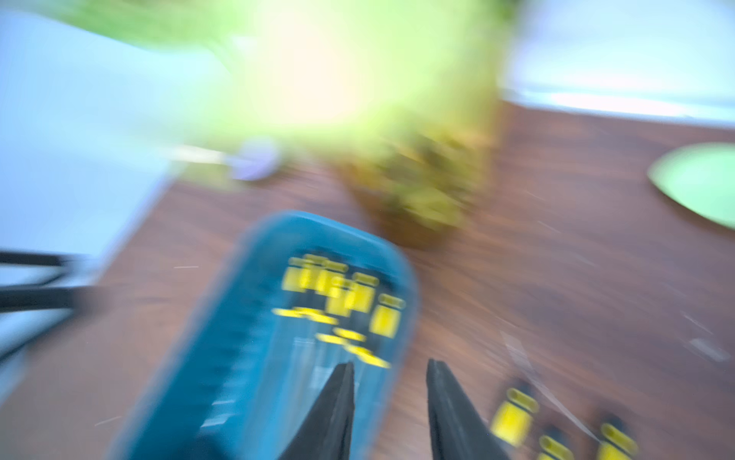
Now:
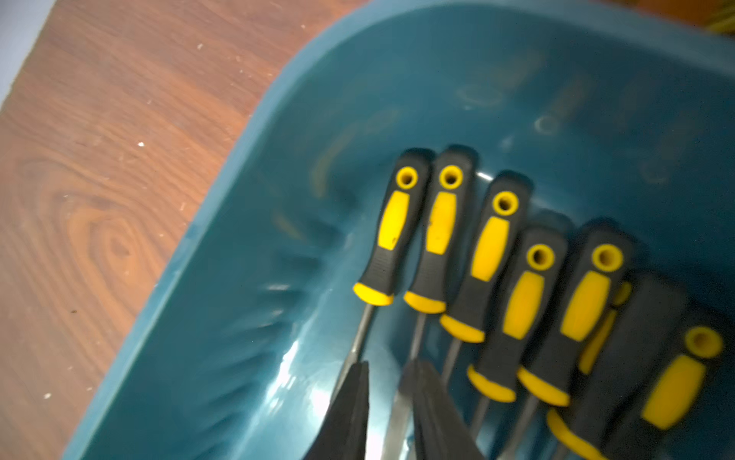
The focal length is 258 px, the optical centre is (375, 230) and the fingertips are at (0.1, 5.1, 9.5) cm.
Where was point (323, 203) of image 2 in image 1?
[263, 277]
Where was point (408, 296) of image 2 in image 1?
[297, 309]
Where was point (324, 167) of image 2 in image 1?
[264, 266]
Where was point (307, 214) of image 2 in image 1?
[259, 286]
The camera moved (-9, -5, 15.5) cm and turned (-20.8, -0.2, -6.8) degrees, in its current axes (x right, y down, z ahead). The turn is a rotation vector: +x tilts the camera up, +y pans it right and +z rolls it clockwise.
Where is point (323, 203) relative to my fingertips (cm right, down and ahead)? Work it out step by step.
Same point in image 1: (263, 277)
Lens distortion: small
With the camera's turn undone = (263, 277) rotated by (20.8, 0.2, 6.8) degrees = (264, 169)
Shift in x = 264 - 323 = -59 px
Pixels from centre = 264 - 375 = -111 px
Depth = (focal length * move right - pixels from centre * move ahead) / shift = (258 * (-9) - (-111) * 15.5) / (-59) = (-2322 - (-1720.5)) / (-59) = -601.5 / (-59) = 10.2 cm
Right of the camera = (x - centre x) * depth / focal length = (323 - 375) * 10.2 / 258 = -2.1 cm
Down from the camera = (y - centre y) * depth / focal length = (203 - 230) * 10.2 / 258 = -1.1 cm
From the fingertips = (right, down, depth) - fingertips = (-2.1, -1.1, 10.2) - (0.1, 5.1, 9.5) = (-2.2, -6.2, 0.7) cm
Between the fingers? no
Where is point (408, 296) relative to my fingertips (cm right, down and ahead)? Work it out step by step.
Same point in image 1: (297, 309)
Lens distortion: small
With the camera's turn undone = (297, 309) rotated by (20.8, 0.2, 6.8) degrees = (298, 204)
Shift in x = 298 - 408 = -110 px
Pixels from centre = 298 - 375 = -77 px
Depth = (focal length * move right - pixels from centre * move ahead) / shift = (258 * (-9) - (-77) * 15.5) / (-110) = (-2322 - (-1193.5)) / (-110) = -1128.5 / (-110) = 10.3 cm
Right of the camera ≈ 1.3 cm
Down from the camera ≈ 2.4 cm
From the fingertips = (right, down, depth) - fingertips = (1.3, 2.4, 10.3) - (0.1, 5.1, 9.5) = (1.2, -2.7, 0.8) cm
Between the fingers? no
